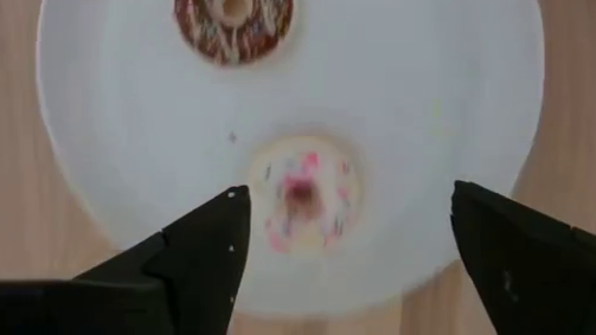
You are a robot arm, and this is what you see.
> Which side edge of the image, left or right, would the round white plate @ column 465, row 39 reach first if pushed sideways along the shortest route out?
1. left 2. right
2
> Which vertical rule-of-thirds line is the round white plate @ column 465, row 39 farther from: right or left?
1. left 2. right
1
